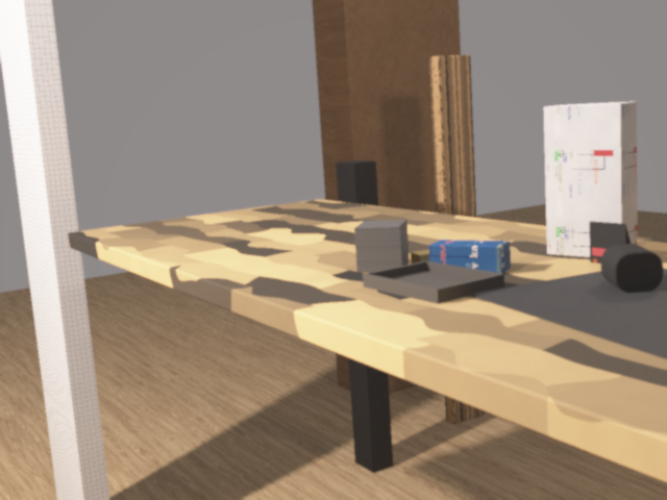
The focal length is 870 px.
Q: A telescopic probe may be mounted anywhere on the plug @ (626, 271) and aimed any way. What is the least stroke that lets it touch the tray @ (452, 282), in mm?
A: 95 millimetres
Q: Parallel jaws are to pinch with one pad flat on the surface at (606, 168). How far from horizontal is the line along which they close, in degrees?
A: 0 degrees
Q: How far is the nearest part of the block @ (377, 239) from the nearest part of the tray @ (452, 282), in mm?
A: 29 millimetres
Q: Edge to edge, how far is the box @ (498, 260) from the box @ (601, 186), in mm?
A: 91 millimetres
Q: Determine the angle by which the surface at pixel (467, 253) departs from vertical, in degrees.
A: 0 degrees
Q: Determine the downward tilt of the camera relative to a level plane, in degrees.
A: 10 degrees
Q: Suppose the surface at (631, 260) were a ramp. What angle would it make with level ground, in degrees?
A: 90 degrees
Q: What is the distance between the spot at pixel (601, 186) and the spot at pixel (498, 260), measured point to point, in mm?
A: 157 millimetres
